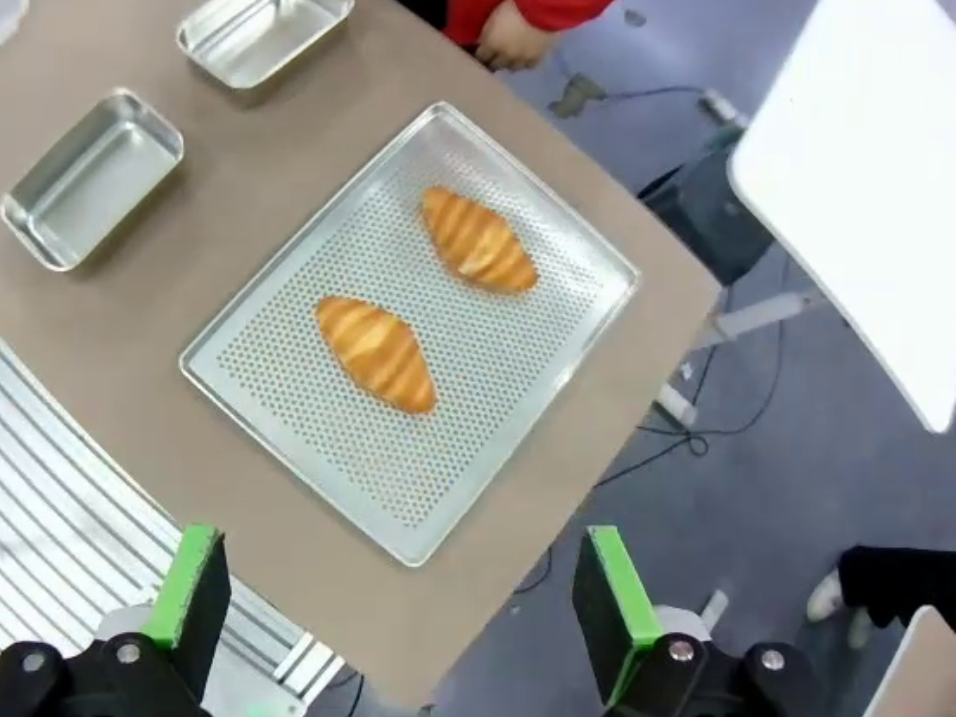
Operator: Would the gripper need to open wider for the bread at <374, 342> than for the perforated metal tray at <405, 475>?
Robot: no
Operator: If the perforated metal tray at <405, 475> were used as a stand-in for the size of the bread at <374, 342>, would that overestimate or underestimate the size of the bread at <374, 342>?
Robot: overestimate
